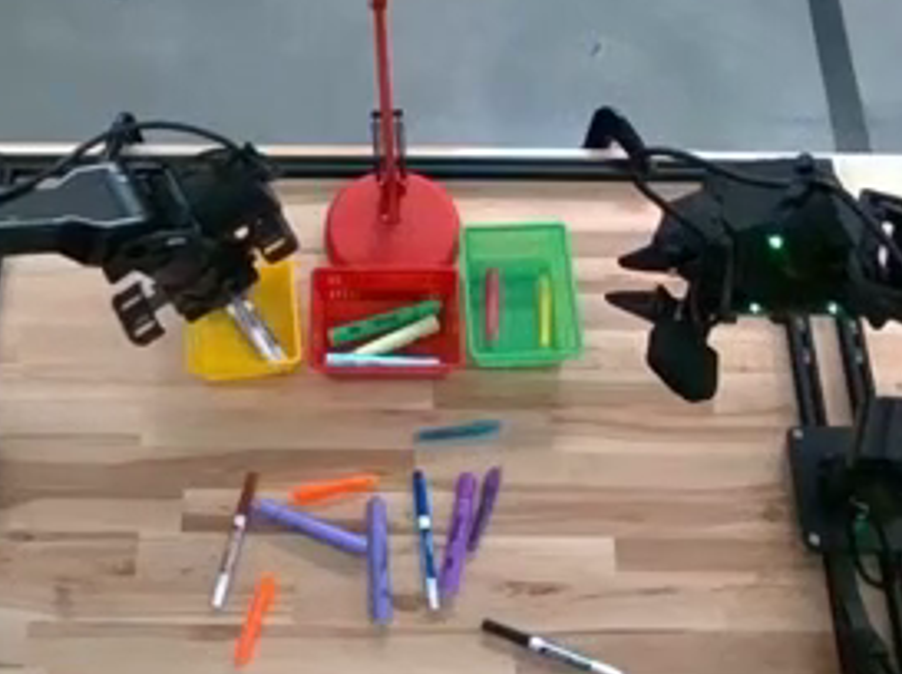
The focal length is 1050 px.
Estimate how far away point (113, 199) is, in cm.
79.4
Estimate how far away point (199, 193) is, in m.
0.85
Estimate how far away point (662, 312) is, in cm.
80.8
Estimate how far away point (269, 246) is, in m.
0.96
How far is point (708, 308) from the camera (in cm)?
79.9
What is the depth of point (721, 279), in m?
0.76
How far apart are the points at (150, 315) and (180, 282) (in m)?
0.07
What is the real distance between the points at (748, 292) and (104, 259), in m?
0.48
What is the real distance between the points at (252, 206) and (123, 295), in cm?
18.9
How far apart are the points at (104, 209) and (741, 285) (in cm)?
47.1
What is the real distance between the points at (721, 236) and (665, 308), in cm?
7.6
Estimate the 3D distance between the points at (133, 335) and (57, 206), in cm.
22.5
